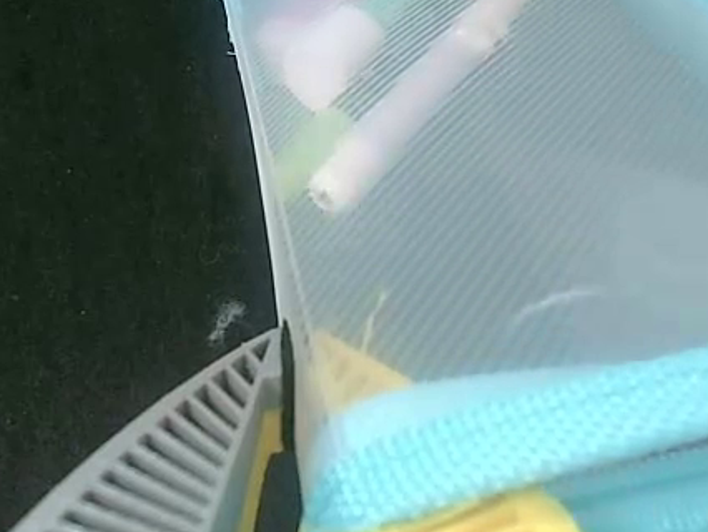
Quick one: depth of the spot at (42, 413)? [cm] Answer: 26.0 cm
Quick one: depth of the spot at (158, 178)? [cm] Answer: 25.8 cm
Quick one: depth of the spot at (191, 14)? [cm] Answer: 25.8 cm
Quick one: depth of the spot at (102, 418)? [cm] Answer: 26.0 cm
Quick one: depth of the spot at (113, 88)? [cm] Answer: 25.8 cm
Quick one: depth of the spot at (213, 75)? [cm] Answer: 25.8 cm
